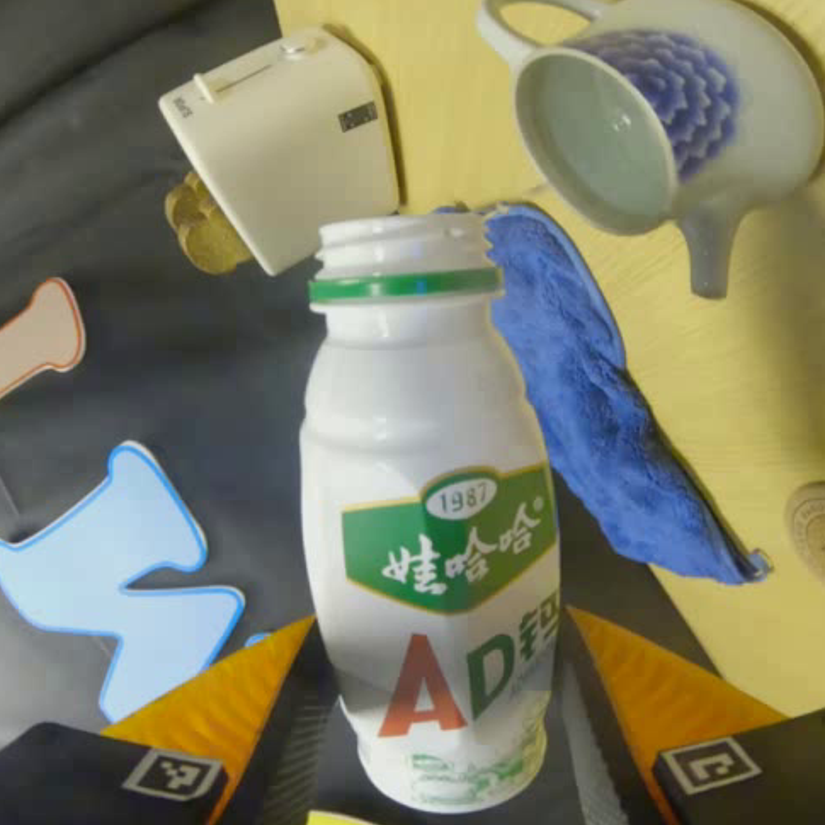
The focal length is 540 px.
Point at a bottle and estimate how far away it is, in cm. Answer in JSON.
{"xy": [422, 451], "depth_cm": 8.9}
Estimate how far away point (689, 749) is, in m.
0.062
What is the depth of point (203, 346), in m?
0.501
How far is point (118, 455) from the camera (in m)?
0.467
